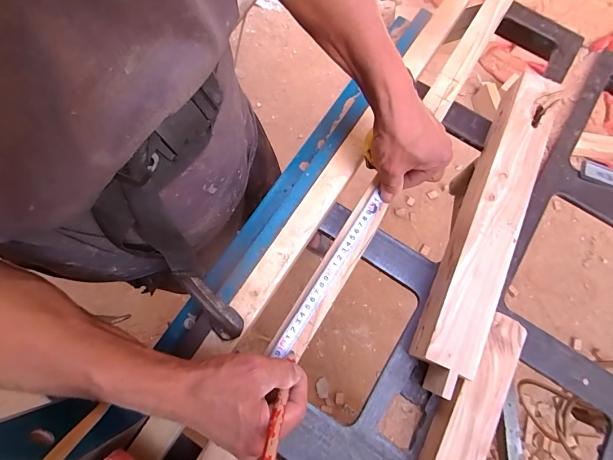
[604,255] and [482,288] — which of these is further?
[604,255]

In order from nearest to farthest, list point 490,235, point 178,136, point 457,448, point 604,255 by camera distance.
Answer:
1. point 178,136
2. point 457,448
3. point 490,235
4. point 604,255

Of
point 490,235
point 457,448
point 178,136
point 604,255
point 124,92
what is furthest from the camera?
point 604,255

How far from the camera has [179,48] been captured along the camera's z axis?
0.751ft

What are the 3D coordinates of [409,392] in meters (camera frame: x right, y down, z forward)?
(0.132, 0.208, 0.437)

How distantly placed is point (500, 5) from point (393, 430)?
0.652 metres

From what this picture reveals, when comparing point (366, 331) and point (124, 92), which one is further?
point (366, 331)

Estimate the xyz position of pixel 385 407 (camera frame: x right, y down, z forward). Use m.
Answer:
(0.098, 0.220, 0.421)

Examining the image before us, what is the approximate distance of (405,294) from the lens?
1.263 metres

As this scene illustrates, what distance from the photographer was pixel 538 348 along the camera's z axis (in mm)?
444

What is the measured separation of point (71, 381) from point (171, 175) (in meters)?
0.171

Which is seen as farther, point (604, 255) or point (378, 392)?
point (604, 255)

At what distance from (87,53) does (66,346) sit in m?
0.207

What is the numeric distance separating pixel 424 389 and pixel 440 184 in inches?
44.52

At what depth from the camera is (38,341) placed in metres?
0.251

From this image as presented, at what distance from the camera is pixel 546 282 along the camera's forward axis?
131.9cm

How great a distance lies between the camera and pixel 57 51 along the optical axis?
0.178 metres

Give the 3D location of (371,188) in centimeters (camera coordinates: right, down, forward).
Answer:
(8.3, -5.4, 43.6)

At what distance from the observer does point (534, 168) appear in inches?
18.04

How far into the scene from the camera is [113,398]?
268 millimetres

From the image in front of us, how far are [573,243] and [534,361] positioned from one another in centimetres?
122.3

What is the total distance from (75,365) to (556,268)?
1.595 meters

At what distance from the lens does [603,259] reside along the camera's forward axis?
4.540ft
